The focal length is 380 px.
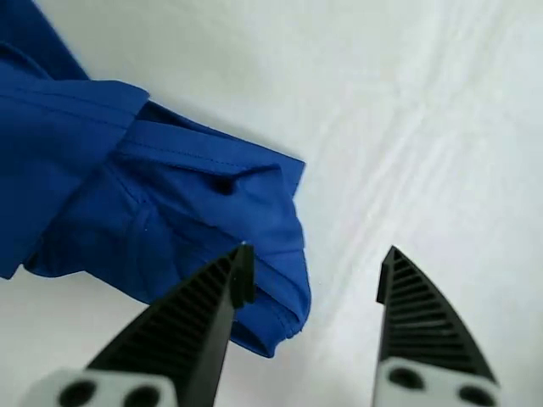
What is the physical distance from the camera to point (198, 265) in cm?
20.3

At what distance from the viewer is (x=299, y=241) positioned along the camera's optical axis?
0.20 m

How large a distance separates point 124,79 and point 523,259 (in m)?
0.23

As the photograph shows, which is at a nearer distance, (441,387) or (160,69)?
(441,387)

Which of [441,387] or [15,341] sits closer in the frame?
[441,387]

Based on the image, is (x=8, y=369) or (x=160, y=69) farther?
(x=8, y=369)

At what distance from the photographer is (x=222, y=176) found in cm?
18.5

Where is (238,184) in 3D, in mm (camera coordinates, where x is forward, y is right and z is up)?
(184, -16, 9)

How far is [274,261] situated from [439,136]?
104mm

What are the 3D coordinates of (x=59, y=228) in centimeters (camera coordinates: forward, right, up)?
(19.3, -10.6, -1.3)

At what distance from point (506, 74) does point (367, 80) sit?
6.6cm

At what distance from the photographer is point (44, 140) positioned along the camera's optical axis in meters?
0.16

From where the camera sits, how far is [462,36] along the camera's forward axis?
0.18 m

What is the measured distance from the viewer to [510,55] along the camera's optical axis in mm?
181

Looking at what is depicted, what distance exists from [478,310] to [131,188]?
20.1 cm

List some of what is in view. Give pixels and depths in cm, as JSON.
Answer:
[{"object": "blue shirt", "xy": [170, 194], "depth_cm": 18.8}]

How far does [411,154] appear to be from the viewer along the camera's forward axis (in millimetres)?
197

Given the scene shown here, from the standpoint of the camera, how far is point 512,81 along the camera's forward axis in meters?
0.18
